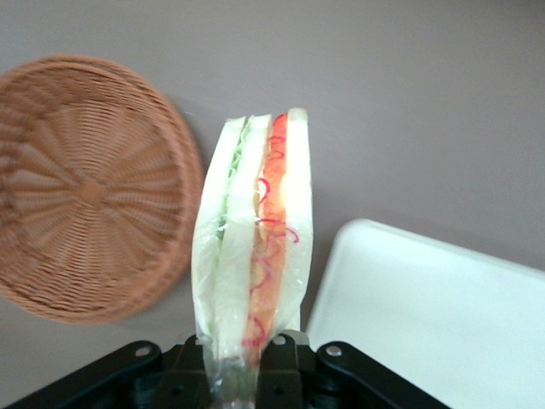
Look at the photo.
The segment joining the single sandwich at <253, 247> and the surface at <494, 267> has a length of 15 in.
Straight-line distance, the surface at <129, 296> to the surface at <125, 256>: 2 in.
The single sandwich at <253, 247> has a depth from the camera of 5 in.
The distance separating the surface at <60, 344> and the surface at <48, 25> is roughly 16 in.
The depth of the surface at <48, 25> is 16 in.
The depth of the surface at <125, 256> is 16 in.
